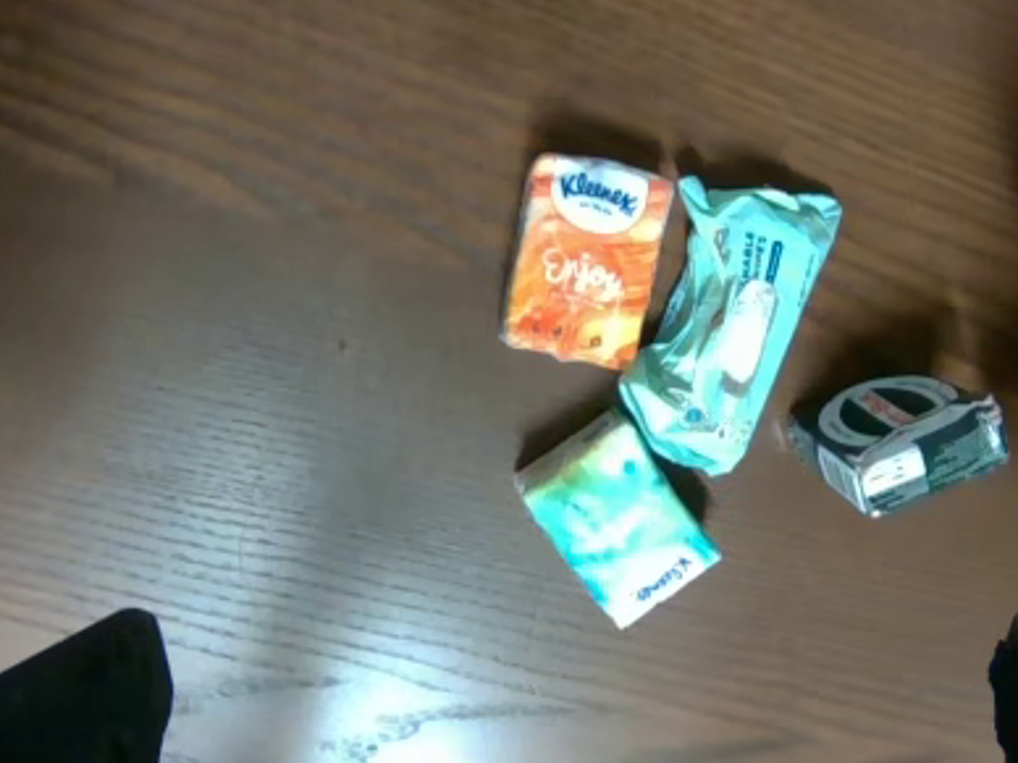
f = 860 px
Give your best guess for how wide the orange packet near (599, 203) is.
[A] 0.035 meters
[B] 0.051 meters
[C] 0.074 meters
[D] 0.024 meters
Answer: B
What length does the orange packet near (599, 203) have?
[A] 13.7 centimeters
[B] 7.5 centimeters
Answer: B
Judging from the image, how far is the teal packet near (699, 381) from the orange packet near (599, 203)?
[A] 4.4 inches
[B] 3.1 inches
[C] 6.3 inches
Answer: B
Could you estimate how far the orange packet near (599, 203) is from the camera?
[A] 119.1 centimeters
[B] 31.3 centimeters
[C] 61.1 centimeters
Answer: B
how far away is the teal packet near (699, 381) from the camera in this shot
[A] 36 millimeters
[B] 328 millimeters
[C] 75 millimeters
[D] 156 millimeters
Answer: B
